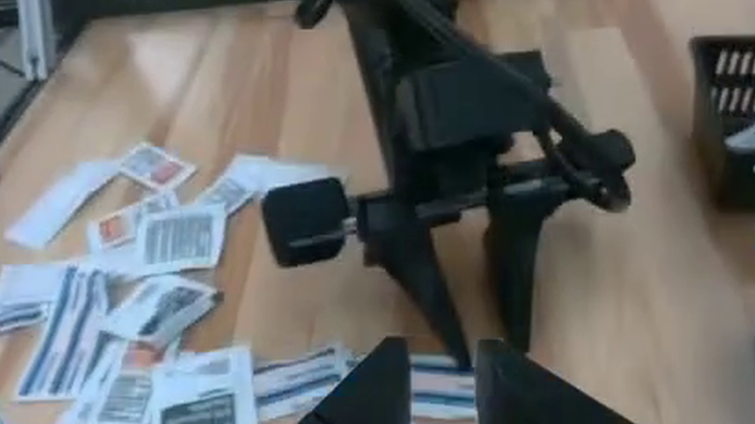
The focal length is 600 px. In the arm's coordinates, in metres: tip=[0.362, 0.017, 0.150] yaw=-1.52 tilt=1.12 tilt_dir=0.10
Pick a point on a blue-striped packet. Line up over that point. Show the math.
Blue-striped packet: at (68, 347)
Spot straight below the gripper: below the image
Error right in the image ≈ -0.204 m
Error up in the image ≈ 0.129 m
Image right, in the arm's axes = (cos(yaw), sin(yaw)) = (cos(-1.52), sin(-1.52)) = (0.051, -0.999)
Image up, in the arm's axes = (-sin(yaw), cos(yaw)) = (0.999, 0.051)
Move = error right × image right + error up × image up = -0.204 × (0.051, -0.999) + 0.129 × (0.999, 0.051) = (0.118, 0.210) m
Target = tip + move = (0.362, 0.017) + (0.118, 0.210) = (0.480, 0.227) m
Length of the move = √(0.118² + 0.210²) = 0.241 m
Lined up already (within 0.02 m)? 0.241 ≥ 0.02, so no
